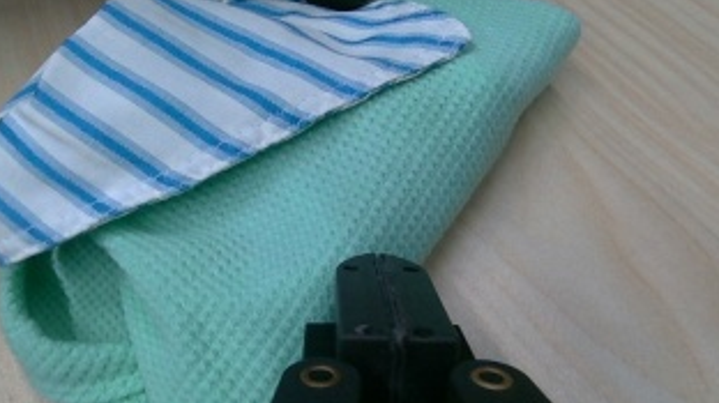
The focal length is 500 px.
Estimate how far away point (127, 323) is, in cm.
12.0
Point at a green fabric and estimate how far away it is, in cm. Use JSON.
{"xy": [155, 314], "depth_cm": 10.7}
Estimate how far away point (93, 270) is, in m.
0.124
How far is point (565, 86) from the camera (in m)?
0.153
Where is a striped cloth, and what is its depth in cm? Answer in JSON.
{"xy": [190, 79], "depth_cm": 11.7}
